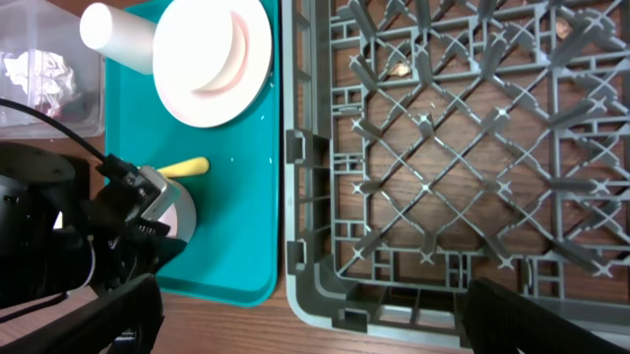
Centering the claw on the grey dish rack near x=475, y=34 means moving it 0.153 m right and 0.068 m up.
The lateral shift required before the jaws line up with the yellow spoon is 0.155 m left.
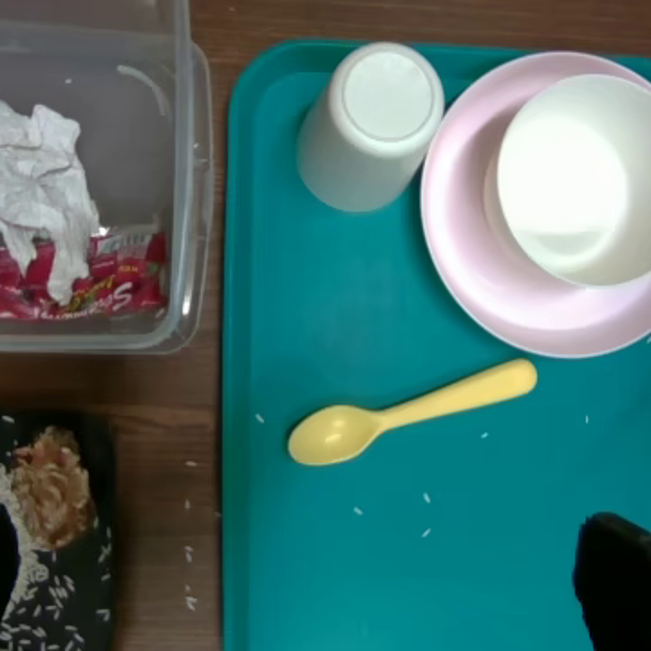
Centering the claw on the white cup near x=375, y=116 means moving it 0.036 m right and 0.040 m up.
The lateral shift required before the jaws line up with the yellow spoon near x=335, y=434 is 0.022 m right.
